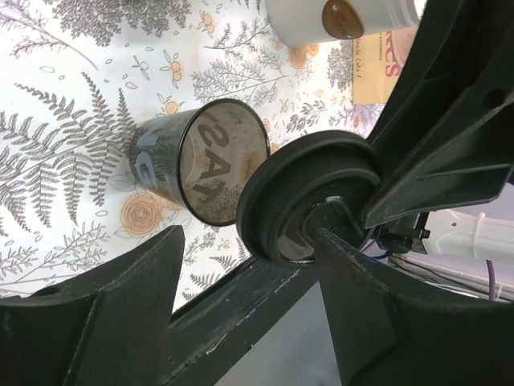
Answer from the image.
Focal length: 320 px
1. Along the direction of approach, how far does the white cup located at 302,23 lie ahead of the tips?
11.3 inches.
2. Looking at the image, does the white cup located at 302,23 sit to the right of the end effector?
Yes.
